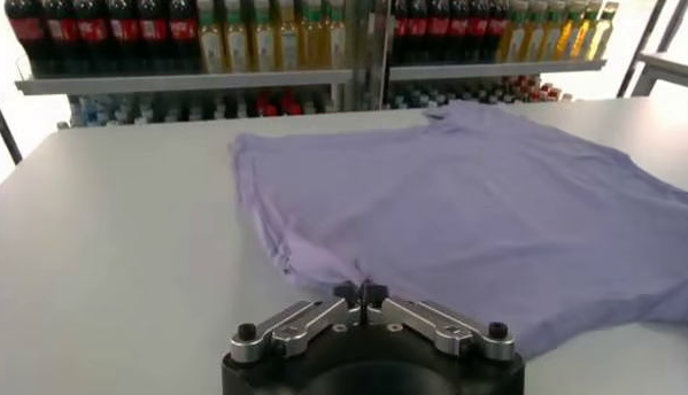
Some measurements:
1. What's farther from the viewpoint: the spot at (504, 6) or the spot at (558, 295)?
The spot at (504, 6) is farther.
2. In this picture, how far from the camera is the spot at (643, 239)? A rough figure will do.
The camera is 419 millimeters from the spot at (643, 239).
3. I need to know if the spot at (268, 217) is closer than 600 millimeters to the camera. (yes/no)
Yes.
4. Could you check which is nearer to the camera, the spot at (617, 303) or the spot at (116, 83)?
The spot at (617, 303) is nearer.
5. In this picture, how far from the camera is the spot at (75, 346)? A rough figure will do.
That's 273 millimeters.
